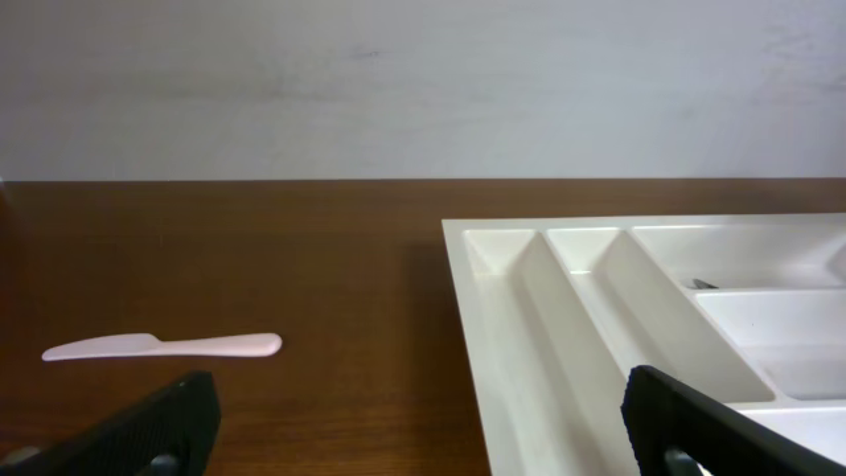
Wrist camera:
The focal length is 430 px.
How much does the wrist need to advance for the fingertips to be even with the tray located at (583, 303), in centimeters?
19.3 cm.
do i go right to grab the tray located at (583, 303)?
yep
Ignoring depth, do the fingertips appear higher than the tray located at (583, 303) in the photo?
Nope.
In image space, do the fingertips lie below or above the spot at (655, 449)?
Above.
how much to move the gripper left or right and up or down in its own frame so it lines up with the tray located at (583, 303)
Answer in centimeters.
11.8 cm to the right; 11.0 cm down.
